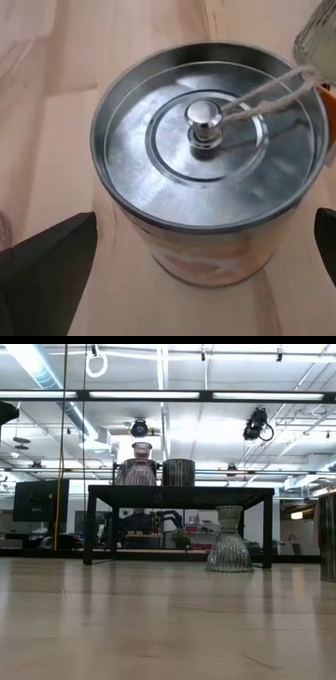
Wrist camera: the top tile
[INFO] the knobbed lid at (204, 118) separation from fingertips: 4 centimetres.
